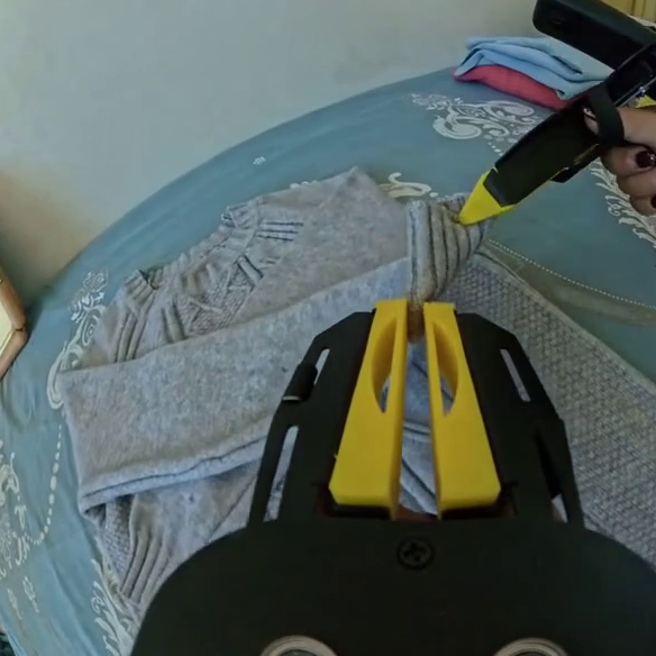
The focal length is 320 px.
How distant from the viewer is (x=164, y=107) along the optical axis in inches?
16.48

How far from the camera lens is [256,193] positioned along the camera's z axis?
0.389 meters

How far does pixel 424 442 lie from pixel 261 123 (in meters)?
0.580

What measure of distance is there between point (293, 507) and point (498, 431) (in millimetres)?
51

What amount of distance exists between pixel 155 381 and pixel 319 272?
0.173 m

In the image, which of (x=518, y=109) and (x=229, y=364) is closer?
(x=229, y=364)

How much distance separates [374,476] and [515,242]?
0.852 ft

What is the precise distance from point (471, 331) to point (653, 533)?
0.591 feet

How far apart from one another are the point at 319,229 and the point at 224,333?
0.133m

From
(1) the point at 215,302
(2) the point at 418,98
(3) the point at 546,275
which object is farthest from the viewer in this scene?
(2) the point at 418,98

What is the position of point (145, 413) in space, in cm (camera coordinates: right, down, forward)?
(-16.4, 7.4, 25.5)

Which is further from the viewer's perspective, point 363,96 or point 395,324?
point 363,96

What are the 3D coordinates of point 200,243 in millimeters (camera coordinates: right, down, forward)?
(-153, -95, 355)

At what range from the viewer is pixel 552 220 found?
0.243 metres

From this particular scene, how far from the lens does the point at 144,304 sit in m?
0.325

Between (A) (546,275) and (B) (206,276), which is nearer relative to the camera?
(A) (546,275)

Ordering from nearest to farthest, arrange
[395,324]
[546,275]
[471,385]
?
[471,385] < [395,324] < [546,275]

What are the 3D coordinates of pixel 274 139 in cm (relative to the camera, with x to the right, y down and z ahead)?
(-10.5, -30.9, 48.0)

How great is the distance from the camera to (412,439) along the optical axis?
185 mm

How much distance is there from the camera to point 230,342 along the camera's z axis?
0.255 metres

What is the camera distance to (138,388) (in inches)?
10.48

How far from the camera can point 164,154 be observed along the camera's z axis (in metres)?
0.469

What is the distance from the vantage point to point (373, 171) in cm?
35.4
